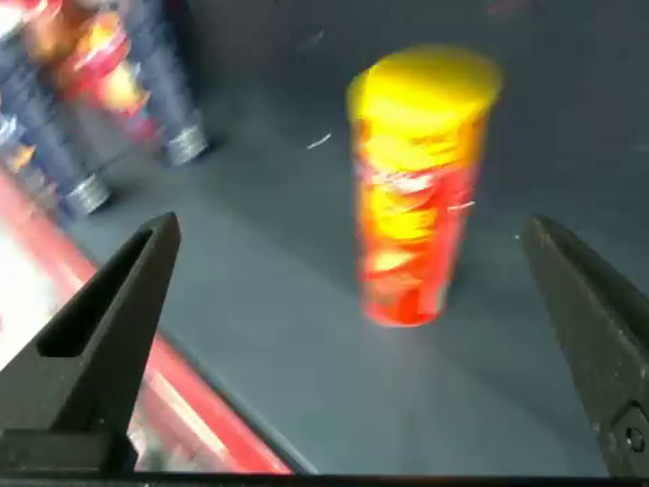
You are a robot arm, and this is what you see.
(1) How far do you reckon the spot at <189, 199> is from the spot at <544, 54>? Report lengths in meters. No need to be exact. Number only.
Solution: 0.36
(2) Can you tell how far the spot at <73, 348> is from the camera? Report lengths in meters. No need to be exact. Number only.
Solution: 0.08
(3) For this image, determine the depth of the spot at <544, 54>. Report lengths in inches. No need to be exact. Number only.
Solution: 12
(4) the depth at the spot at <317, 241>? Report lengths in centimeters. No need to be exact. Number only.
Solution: 44
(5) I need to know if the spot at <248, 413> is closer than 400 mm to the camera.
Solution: yes
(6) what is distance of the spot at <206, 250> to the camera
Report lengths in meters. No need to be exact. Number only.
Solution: 0.44
